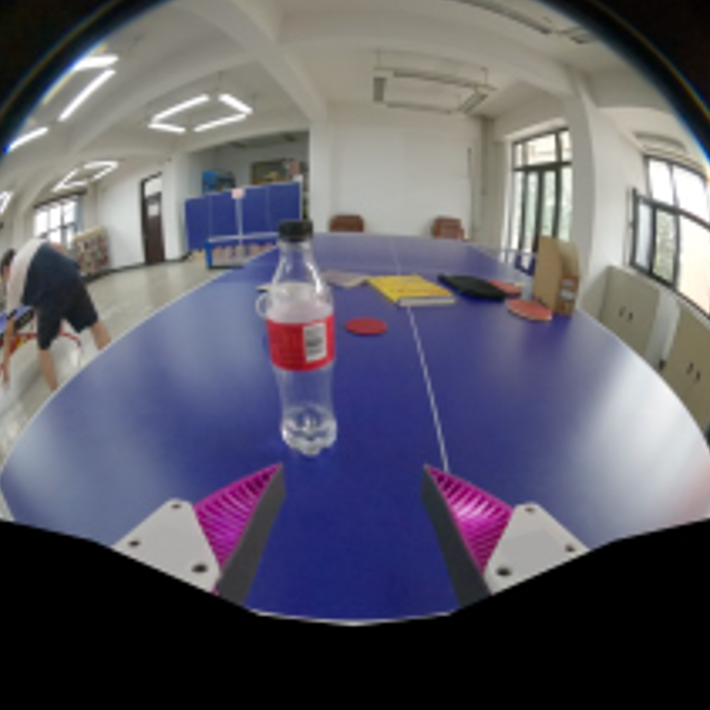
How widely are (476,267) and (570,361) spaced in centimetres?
100.0

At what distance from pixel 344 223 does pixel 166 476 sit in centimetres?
609.8

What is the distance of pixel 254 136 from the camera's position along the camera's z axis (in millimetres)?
5335

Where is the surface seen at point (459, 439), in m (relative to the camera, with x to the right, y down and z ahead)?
(0.131, 0.105, 0.344)

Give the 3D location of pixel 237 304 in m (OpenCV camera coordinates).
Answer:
(-0.338, -0.146, 0.793)

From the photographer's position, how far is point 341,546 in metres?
0.22

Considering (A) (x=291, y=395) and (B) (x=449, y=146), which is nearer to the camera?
(A) (x=291, y=395)

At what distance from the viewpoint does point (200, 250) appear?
622.9 centimetres

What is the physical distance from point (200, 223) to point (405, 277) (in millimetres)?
6901

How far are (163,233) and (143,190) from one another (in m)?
1.74

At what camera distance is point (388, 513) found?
253 millimetres

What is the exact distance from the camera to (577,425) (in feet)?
1.14

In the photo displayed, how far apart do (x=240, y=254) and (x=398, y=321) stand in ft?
3.32

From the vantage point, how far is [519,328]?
69.0cm

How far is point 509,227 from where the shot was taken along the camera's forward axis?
5.12 m

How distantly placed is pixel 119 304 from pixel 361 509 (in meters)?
5.37

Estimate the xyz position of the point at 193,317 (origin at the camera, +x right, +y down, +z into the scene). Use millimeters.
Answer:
(-433, -101, 702)

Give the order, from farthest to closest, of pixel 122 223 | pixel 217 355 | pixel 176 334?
pixel 122 223
pixel 176 334
pixel 217 355

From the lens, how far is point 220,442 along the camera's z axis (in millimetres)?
328

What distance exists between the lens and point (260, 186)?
5.46 m

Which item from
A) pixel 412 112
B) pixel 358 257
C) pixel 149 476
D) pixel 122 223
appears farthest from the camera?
pixel 122 223

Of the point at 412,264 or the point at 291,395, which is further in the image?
the point at 412,264
